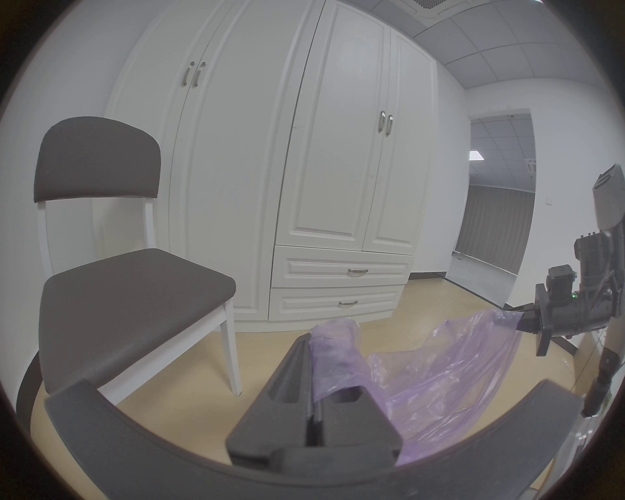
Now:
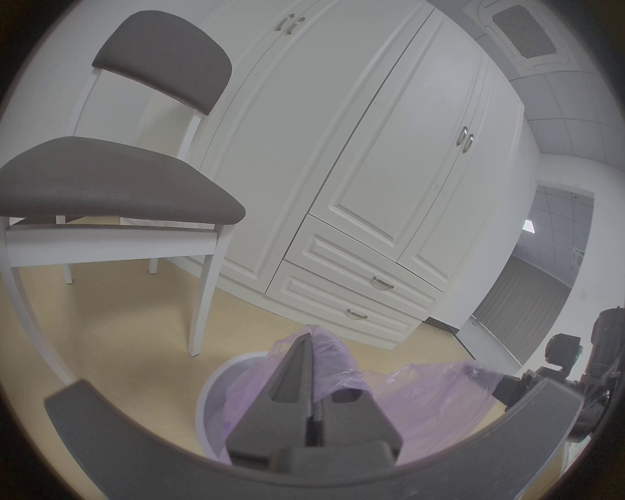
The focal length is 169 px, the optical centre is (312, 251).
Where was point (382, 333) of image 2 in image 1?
[375, 307]
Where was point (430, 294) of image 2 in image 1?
[401, 261]
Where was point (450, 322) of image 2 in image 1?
[434, 269]
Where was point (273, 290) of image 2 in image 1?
[273, 314]
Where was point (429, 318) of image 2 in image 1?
[412, 275]
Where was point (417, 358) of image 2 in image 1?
[415, 313]
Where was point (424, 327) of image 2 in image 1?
[412, 284]
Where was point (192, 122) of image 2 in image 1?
[146, 210]
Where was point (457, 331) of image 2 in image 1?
[445, 273]
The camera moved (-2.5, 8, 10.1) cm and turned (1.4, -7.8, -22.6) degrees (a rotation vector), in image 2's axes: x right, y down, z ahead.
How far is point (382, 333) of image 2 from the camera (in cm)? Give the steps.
Same point in image 1: (375, 307)
Lens distortion: too large to triangulate
Estimated depth: about 77.2 cm
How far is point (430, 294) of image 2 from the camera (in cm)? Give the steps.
Same point in image 1: (401, 261)
Lens distortion: too large to triangulate
Estimated depth: about 69.6 cm
